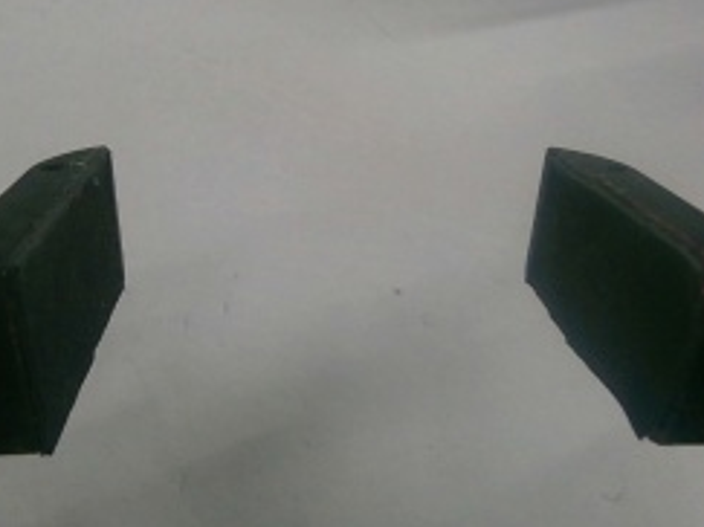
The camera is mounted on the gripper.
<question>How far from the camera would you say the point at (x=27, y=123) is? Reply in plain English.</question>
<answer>The point at (x=27, y=123) appears at a camera distance of 174 mm.</answer>
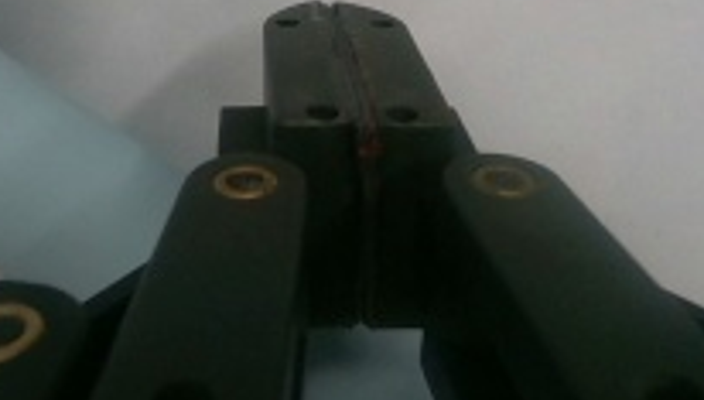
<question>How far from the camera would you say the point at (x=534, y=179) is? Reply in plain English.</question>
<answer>The point at (x=534, y=179) appears at a camera distance of 75 mm.</answer>
